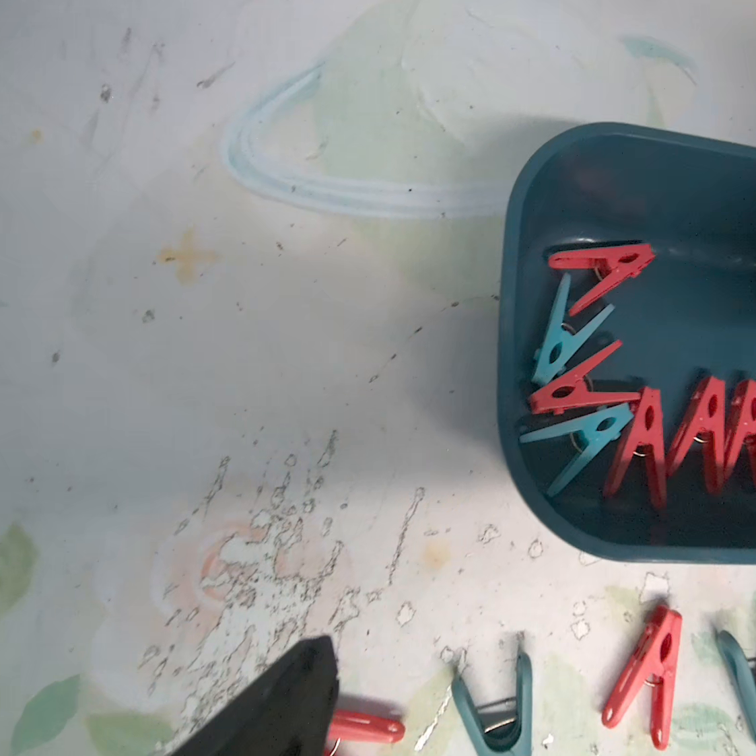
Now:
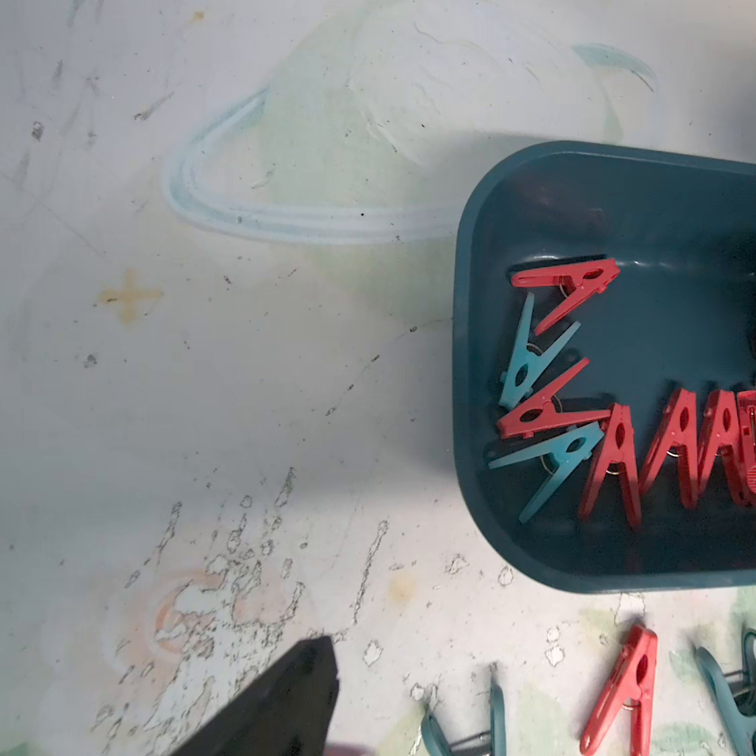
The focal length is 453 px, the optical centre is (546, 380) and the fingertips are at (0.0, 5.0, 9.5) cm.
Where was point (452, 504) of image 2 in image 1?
[486, 474]
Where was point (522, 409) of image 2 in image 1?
[554, 386]
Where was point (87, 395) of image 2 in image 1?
[144, 348]
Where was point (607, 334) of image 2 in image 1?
[639, 318]
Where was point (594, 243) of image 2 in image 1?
[630, 228]
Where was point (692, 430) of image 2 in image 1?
[720, 417]
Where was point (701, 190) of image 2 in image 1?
[741, 180]
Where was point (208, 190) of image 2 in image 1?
[264, 158]
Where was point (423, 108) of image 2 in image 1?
[471, 89]
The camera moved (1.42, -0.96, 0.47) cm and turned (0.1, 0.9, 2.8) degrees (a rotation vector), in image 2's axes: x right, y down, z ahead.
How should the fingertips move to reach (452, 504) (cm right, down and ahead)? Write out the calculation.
In image 1: (486, 474)
Lens distortion: small
With the camera's turn undone = (486, 474) rotated by (-0.1, -0.9, -2.8) degrees = (483, 478)
Disparity in x = 483 − 452 = 31 px
Pixels from centre = 483 − 546 = -63 px
Depth = (focal length × move right − pixels from centre × move ahead) ÷ disparity = (453 × 1.42 − (-63) × 0.47) ÷ 31 = (643.26 − (-29.61)) ÷ 31 = 672.87 ÷ 31 = 21.7 cm
Right of the camera ≈ -4.5 cm
Down from the camera ≈ 5.5 cm
From the fingertips = (right, down, depth) − fingertips = (-4.5, 5.5, 21.7) − (0.0, 5.0, 9.5) = (-4.5, 0.5, 12.2) cm
Between the fingers? no
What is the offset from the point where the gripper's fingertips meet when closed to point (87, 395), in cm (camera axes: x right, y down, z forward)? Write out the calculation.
In image 1: (144, 348)
Lens distortion: small
With the camera's turn undone = (144, 348) rotated by (-0.1, -0.9, -2.8) degrees = (130, 368)
Disparity in x = 130 − 87 = 43 px
Pixels from centre = 130 − 546 = -416 px
Depth = (focal length × move right − pixels from centre × move ahead) ÷ disparity = (453 × 1.42 − (-416) × 0.47) ÷ 43 = (643.26 − (-195.52)) ÷ 43 = 838.78 ÷ 43 = 19.5 cm
Right of the camera ≈ -19.8 cm
Down from the camera ≈ 0.5 cm
From the fingertips = (right, down, depth) − fingertips = (-19.8, 0.5, 19.5) − (0.0, 5.0, 9.5) = (-19.8, -4.5, 10.0) cm
Between the fingers? no
